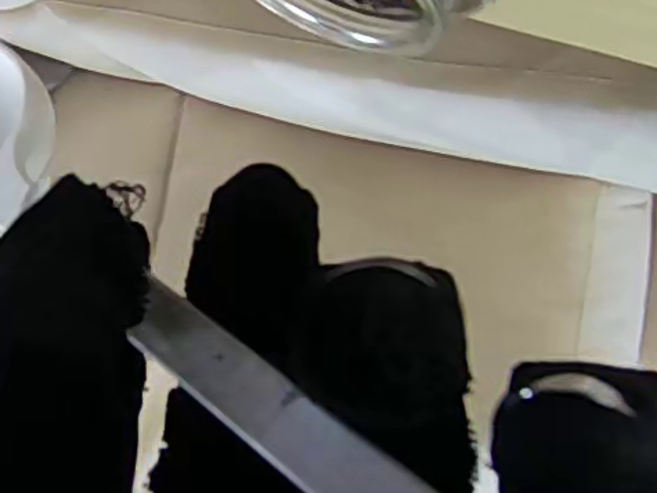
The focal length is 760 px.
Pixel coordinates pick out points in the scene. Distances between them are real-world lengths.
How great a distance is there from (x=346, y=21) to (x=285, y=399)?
0.238 meters

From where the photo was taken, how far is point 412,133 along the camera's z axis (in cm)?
64.0

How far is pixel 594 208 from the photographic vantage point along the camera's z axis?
0.560 meters

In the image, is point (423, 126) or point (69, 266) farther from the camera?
point (423, 126)

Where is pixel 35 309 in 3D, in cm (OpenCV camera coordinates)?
(-3.1, 0.7, 7.7)

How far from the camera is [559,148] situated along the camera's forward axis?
1.905 feet

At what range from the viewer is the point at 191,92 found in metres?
0.744

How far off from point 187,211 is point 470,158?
258 mm

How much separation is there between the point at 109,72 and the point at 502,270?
0.459 metres

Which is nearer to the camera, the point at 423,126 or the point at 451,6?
the point at 451,6

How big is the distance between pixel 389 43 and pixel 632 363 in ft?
0.997

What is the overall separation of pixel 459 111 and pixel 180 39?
295 mm

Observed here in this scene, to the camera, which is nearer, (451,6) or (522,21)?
(451,6)

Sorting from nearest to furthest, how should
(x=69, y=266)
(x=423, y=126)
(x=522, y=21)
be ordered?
(x=69, y=266), (x=522, y=21), (x=423, y=126)

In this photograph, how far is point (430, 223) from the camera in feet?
1.976

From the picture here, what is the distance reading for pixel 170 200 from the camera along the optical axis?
71.1cm

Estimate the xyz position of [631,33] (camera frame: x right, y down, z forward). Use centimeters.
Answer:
(18.3, -13.1, 50.0)

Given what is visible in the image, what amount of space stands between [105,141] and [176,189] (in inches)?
4.16

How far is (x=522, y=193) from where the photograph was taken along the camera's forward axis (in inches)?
23.01

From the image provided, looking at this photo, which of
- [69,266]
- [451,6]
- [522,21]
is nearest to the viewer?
[69,266]

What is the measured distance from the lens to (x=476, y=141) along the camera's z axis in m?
0.612

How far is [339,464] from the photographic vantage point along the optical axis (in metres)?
0.085

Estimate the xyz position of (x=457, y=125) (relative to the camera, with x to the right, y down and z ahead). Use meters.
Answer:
(0.098, -0.096, 0.623)
